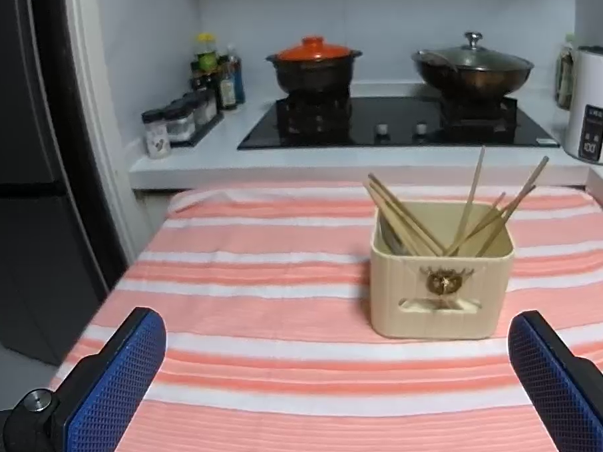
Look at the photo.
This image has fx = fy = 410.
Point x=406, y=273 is 4 inches above the table.
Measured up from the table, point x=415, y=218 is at 4 inches.
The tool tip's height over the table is 11 inches.
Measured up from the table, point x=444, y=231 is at 3 inches.
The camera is 15 inches above the table.
